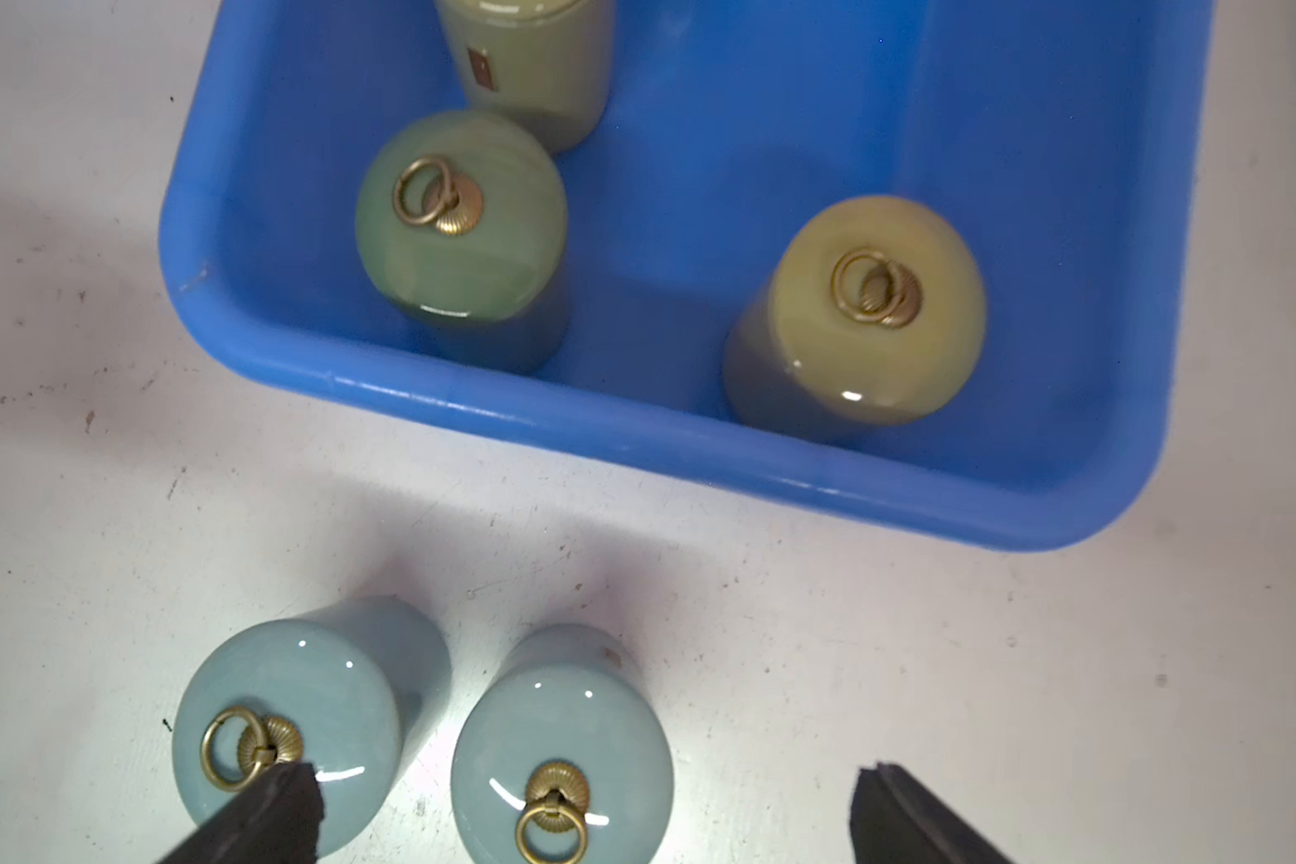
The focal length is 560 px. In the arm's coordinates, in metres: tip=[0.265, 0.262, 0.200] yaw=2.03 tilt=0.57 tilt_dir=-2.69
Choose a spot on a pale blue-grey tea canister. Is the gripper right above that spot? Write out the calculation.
Pale blue-grey tea canister: at (565, 759)
Where the gripper would land: (596, 668)
Gap right in the picture ≈ -0.010 m
Gap up in the picture ≈ -0.027 m
Picture right, in the arm's axes = (cos(yaw), sin(yaw)) = (cos(2.03), sin(2.03)) = (-0.443, 0.896)
Picture up, in the arm's axes = (-sin(yaw), cos(yaw)) = (-0.896, -0.443)
Move = gap right * picture right + gap up * picture up = -0.010 * (-0.443, 0.896) + (-0.027) * (-0.896, -0.443) = (0.029, 0.003) m
Target = tip + move = (0.265, 0.262) + (0.029, 0.003) = (0.294, 0.265) m
Length of the move = sqrt(0.029^2 + 0.003^2) = 0.029 m
Lined up (within 0.02 m)? 0.029 >= 0.02, so no
